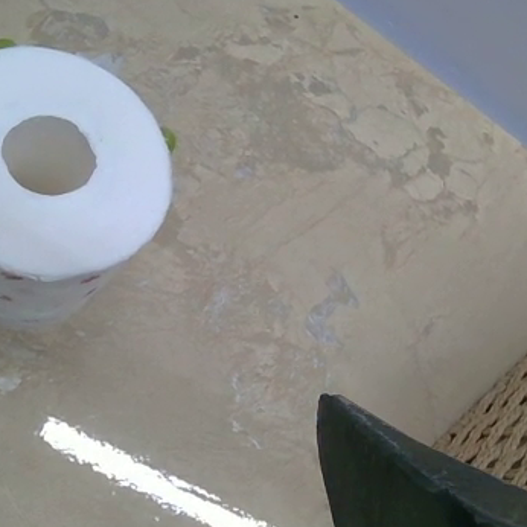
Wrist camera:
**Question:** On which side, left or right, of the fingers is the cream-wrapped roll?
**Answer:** left

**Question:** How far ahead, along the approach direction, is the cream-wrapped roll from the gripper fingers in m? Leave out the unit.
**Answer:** 0.138

